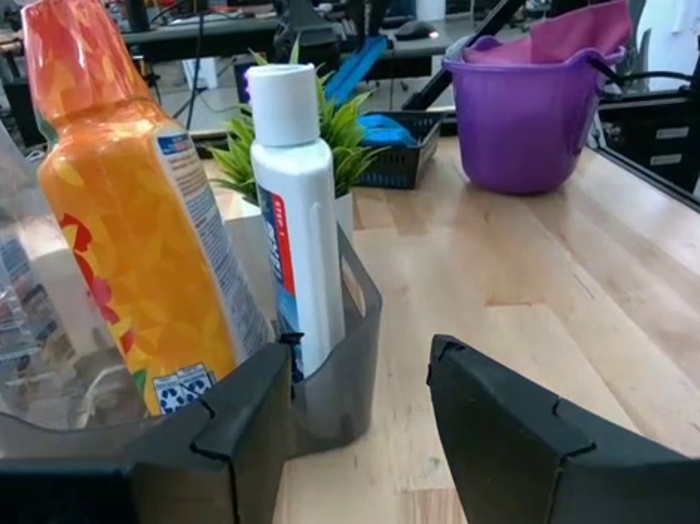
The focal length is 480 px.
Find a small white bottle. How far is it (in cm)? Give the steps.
Position in the image: (290, 149)
Opposite edges: (276, 66), (324, 359)
Size in pixels = sqrt((324 - 276)^2 + (359 - 66)^2) = 297 px
Real size: about 12.5 cm
Distance from the camera = focal length * real size / size in pixels = 480 * 12.5 / 297 = 20.2 cm
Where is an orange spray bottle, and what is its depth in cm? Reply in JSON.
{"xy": [122, 175], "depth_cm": 19.1}
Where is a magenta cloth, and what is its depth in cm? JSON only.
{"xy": [593, 27], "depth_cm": 45.0}
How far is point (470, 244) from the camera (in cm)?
42.4
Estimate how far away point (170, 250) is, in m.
0.206
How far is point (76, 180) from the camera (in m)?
0.188
